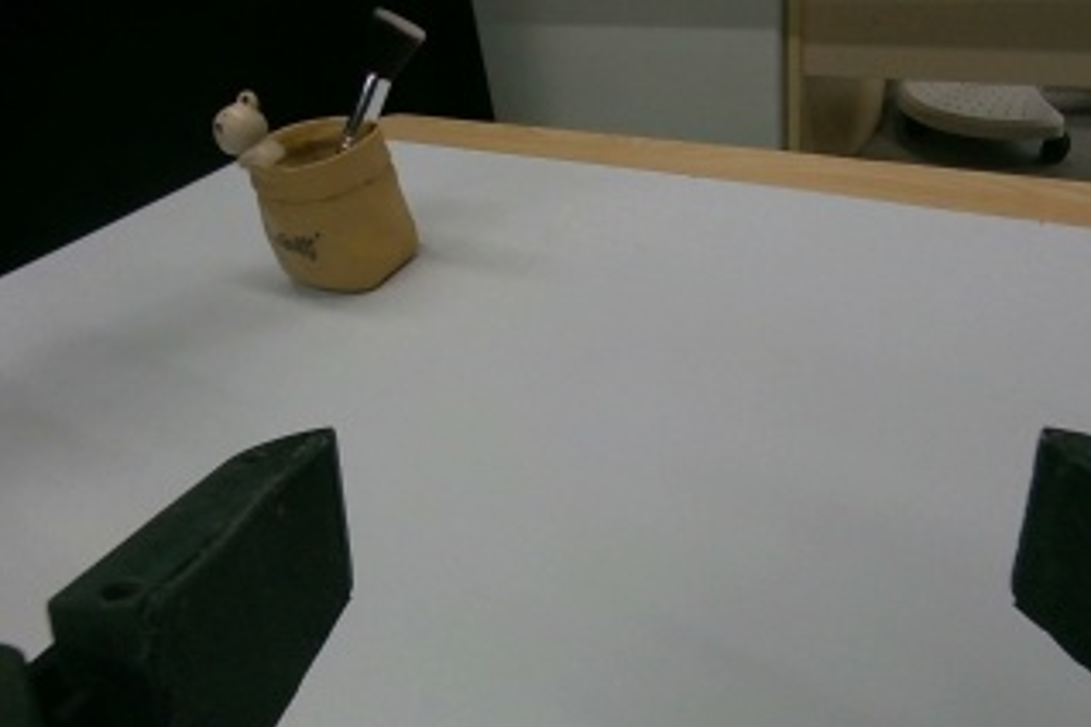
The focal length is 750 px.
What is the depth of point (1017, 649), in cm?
21.0
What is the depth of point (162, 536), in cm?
6.7
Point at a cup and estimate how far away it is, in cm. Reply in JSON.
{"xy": [327, 193], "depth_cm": 38.6}
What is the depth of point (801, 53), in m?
1.422
